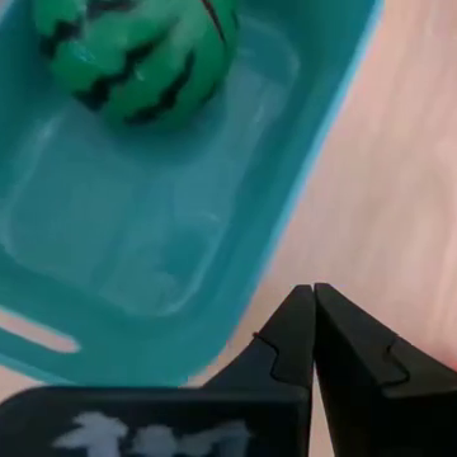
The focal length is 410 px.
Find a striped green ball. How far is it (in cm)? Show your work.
Position in the image: (140, 52)
Edge pixels: (50, 62), (231, 62)
Apparent size = 231 - 50 = 181 px
Actual size ≈ 5.3 cm
Depth = focal length * actual size / apparent size = 410 * 5.3 / 181 = 12.0 cm
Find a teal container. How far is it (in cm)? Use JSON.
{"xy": [89, 224], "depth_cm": 15.3}
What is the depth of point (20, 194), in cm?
14.9
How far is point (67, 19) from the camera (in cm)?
11.0
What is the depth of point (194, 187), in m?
0.161
